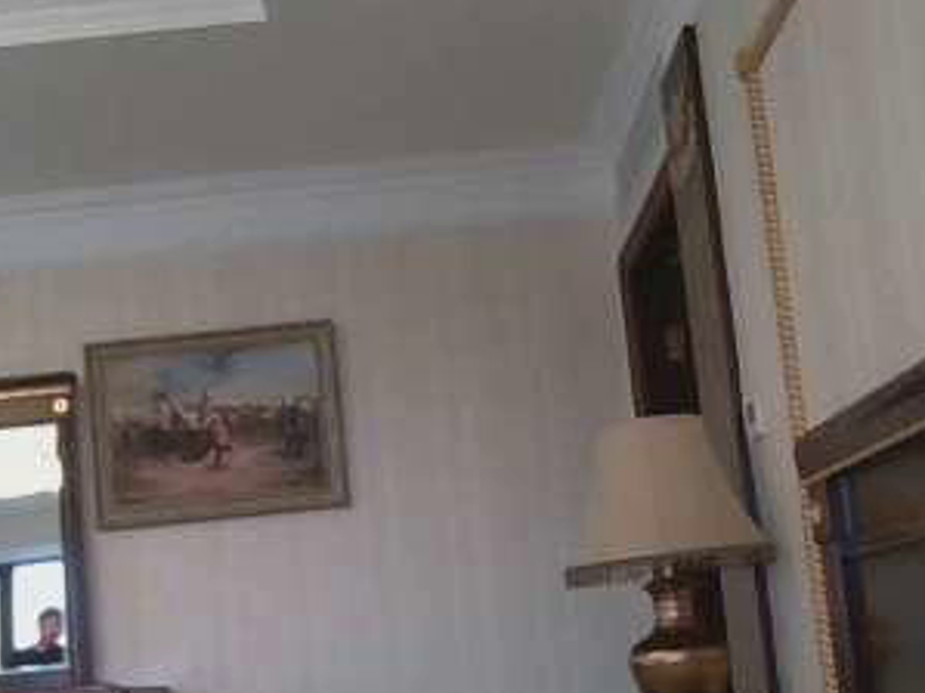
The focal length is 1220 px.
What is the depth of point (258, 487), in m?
3.79
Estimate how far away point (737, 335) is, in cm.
262.4
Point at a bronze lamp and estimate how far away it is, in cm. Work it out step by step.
Location: (666, 518)
Opposite edges: (601, 430), (733, 692)
Span in the image = √((733 - 601)² + (692 - 430)²) = 293 px
True span ≈ 60.0 cm
Depth = focal length × true span / span in the image = 1220 × 60.0 / 293 = 249.8 cm
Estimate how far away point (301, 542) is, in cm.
377.5
